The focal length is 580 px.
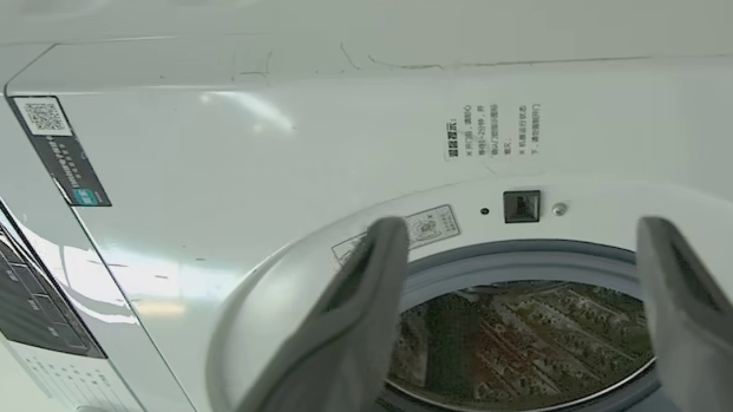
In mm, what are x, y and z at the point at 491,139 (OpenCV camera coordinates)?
(62, -33, 288)

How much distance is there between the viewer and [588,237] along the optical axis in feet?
1.134

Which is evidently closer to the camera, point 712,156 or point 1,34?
point 712,156

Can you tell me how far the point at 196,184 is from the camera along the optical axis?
0.333m

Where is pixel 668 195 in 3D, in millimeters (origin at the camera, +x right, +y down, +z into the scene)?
(168, -6, 301)

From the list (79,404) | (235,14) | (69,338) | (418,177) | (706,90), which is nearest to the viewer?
(706,90)

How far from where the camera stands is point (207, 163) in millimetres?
322

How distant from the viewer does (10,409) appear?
1.591 metres

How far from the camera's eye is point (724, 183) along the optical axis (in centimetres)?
28.5

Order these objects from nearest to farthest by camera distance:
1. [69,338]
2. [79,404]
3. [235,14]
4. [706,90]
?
[706,90]
[235,14]
[69,338]
[79,404]

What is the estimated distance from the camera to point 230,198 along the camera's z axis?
33.6cm

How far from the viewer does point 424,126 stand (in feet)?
0.952

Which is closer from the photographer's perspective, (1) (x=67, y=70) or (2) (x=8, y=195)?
(1) (x=67, y=70)

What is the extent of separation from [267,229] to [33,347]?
22.6 centimetres

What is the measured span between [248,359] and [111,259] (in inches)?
4.82

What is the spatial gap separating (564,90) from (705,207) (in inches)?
4.88

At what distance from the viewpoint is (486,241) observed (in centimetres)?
36.0

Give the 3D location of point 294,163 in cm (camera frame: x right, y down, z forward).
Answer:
(-3.5, -2.2, 31.5)

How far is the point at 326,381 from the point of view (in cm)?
8.1

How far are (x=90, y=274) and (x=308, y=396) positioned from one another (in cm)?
34.8

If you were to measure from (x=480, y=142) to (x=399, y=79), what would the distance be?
51 mm

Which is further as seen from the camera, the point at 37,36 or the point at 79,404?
the point at 79,404

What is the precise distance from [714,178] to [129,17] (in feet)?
1.127
